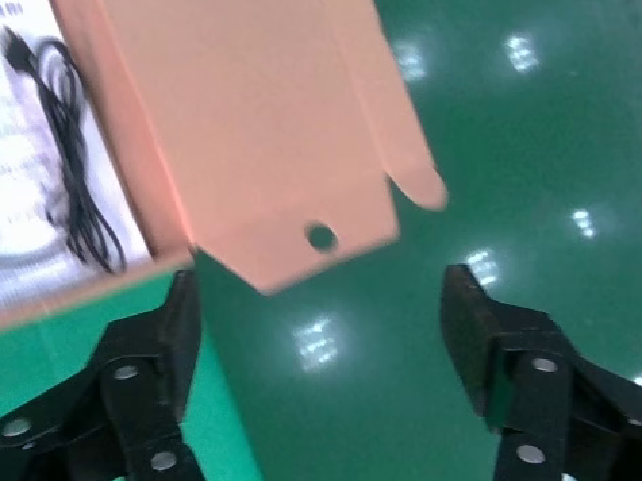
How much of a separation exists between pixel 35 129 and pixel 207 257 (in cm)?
14.3

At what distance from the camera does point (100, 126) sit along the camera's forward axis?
40.6 centimetres

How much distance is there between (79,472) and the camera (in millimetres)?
99

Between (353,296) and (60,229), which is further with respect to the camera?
(353,296)

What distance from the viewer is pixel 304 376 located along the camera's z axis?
0.463 m

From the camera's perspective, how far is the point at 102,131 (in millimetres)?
406

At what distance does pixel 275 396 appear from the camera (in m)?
0.441

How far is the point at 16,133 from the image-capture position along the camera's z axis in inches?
14.48

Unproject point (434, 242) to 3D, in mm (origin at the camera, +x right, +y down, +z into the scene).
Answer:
(115, 3, 611)

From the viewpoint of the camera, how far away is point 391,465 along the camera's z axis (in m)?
0.498

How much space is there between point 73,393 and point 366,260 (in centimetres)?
44.2

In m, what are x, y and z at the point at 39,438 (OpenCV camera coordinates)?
(-0.046, 0.033, 0.093)

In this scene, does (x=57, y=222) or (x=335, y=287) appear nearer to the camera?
(x=57, y=222)

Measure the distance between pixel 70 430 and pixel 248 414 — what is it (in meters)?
0.339

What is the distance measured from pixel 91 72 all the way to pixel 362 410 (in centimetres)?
33.5

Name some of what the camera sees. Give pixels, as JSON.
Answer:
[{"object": "lid", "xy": [250, 91]}]

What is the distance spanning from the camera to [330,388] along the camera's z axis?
47.7cm
